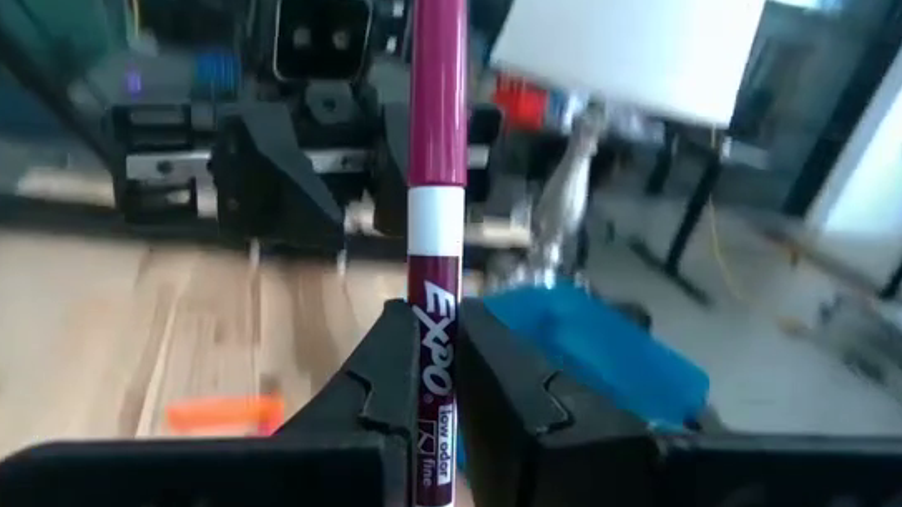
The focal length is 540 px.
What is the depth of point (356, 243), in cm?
71.6
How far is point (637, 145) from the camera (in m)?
3.216
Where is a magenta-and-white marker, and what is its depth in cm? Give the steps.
Pixel: (437, 70)
Endpoints: (409, 234), (462, 235)
Span in the image = √((462 − 409)² + (235 − 234)²) = 53 px
Physical span ≈ 1.0 cm
Distance = focal length × physical span / span in the image = 540 × 1.0 / 53 = 10.2 cm
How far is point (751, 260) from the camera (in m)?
3.731
